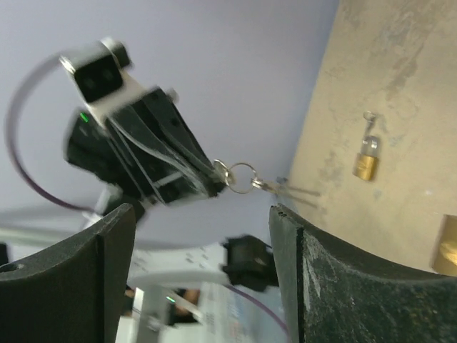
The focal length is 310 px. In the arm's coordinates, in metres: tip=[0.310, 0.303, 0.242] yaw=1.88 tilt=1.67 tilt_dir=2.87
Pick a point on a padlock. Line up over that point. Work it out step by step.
Padlock: at (367, 161)
Where the gripper would land: right of the picture
Error right in the picture ≈ -0.004 m
Error up in the picture ≈ 0.255 m
Picture right, in the arm's axes = (cos(yaw), sin(yaw)) = (cos(1.88), sin(1.88)) = (-0.304, 0.953)
Picture up, in the arm's axes = (-sin(yaw), cos(yaw)) = (-0.953, -0.304)
Move = error right × picture right + error up × picture up = -0.004 × (-0.304, 0.953) + 0.255 × (-0.953, -0.304) = (-0.242, -0.081) m
Goal = tip + move = (0.310, 0.303) + (-0.242, -0.081) = (0.068, 0.222) m
Distance to move = √((-0.242)² + (-0.081)²) = 0.255 m
Lined up to begin with (within 0.02 m)? 0.255 ≥ 0.02, so no
